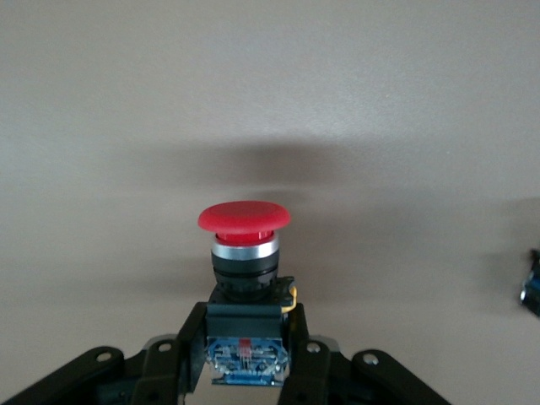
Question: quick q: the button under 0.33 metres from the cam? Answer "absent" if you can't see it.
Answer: Yes.

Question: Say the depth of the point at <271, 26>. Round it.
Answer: About 0.20 metres from the camera.

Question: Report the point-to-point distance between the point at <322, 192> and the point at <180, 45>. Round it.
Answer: The distance is about 0.13 metres.

